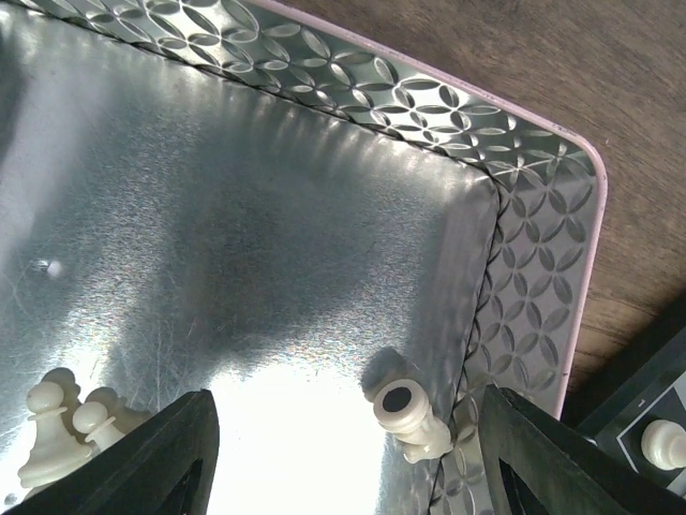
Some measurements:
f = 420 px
1. Q: lateral offset of the small cream-white pawn at (403, 410) from the end effector's fingertips.
right by 0.7 inches
2. With depth held fixed, what translation aligns the gripper with the white pawn at (58, 455)?
A. left by 3.0 inches; down by 0.8 inches B. right by 3.0 inches; up by 0.8 inches C. right by 3.0 inches; down by 0.8 inches D. left by 3.0 inches; up by 0.8 inches
A
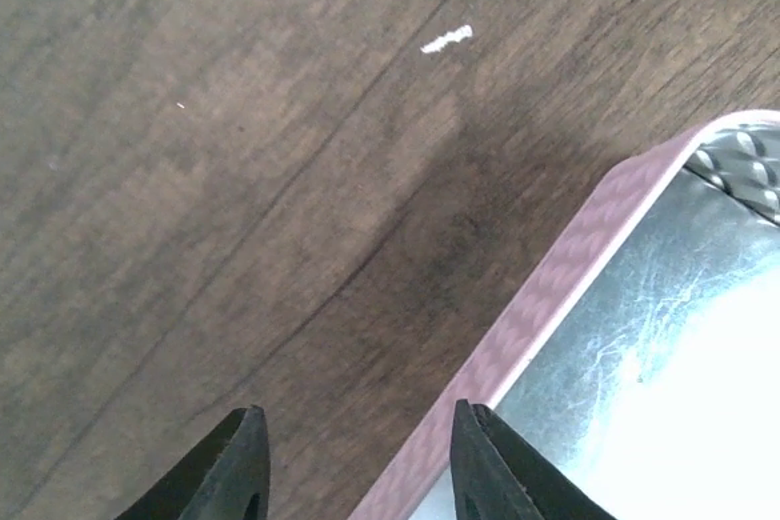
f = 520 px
3. Q: lateral offset of the pink tray at (634, 184) from the end effector's fingertips.
A. left by 2.2 inches B. right by 2.2 inches
B
4. With depth held fixed, what translation aligns the gripper with the small white crumb at (455, 36)?
A. left by 1.1 inches; down by 2.5 inches B. right by 1.1 inches; up by 2.5 inches C. left by 1.1 inches; up by 2.5 inches D. right by 1.1 inches; down by 2.5 inches
B
